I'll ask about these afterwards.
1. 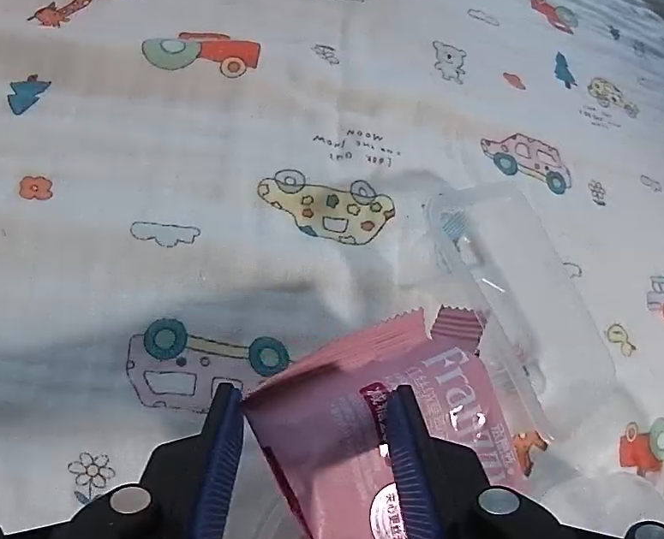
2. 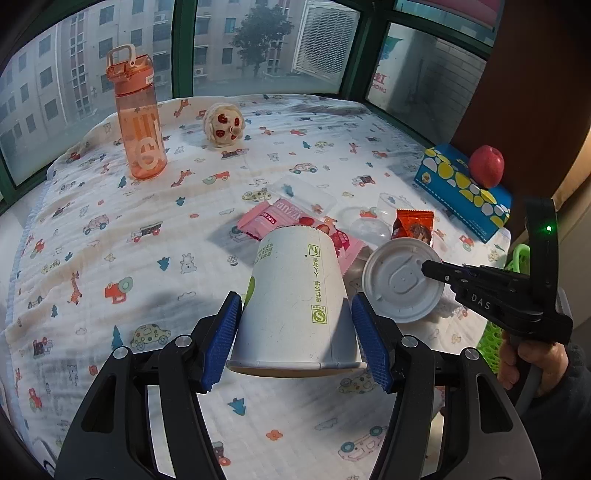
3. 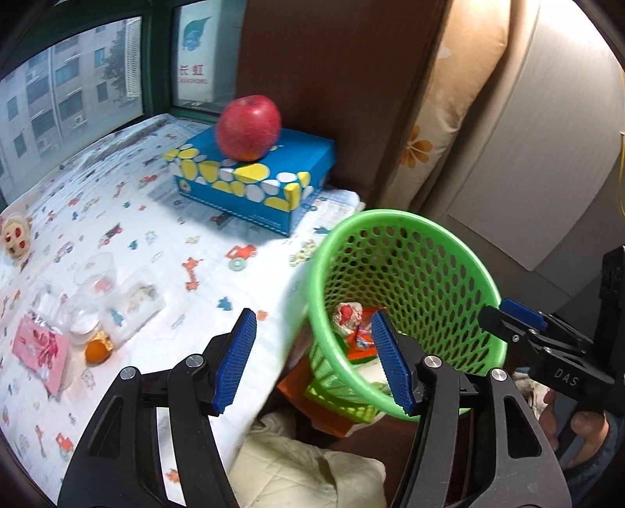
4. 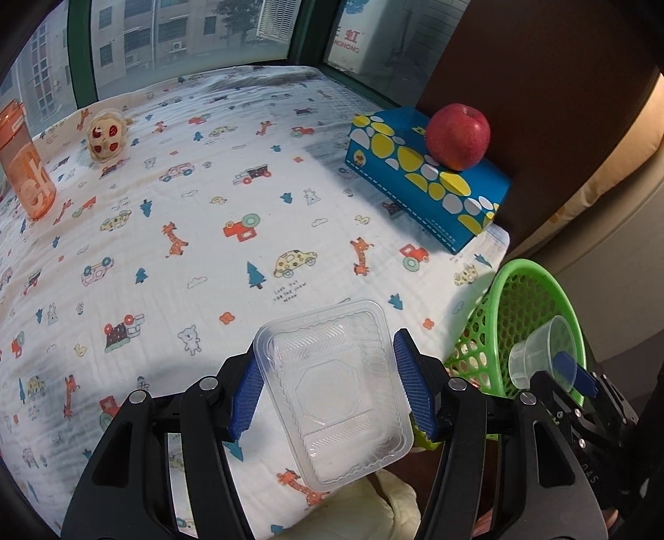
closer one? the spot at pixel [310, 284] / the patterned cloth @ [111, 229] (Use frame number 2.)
the spot at pixel [310, 284]
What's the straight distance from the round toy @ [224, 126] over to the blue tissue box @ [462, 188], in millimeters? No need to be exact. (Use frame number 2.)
470 mm
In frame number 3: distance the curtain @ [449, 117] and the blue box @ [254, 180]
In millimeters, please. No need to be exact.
536 mm
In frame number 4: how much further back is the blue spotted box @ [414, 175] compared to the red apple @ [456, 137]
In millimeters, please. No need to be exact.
52 mm
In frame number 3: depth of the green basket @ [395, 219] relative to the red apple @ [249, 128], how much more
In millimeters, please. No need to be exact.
77 mm
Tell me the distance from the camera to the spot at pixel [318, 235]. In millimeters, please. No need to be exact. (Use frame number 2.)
143 mm
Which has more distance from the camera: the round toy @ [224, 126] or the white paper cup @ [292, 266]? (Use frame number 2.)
the round toy
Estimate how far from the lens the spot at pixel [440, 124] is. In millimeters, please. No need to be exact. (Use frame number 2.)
952 mm
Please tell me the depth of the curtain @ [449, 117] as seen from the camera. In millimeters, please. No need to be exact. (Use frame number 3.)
477 mm
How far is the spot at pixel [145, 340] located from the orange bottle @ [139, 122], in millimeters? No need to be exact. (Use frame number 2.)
303 mm
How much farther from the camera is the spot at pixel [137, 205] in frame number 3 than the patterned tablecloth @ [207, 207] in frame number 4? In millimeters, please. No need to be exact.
53 mm
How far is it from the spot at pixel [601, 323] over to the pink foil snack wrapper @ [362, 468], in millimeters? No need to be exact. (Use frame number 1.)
154 mm
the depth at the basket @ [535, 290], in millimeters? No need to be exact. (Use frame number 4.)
316 mm
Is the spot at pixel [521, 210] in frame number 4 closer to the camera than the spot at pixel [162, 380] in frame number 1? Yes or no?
no
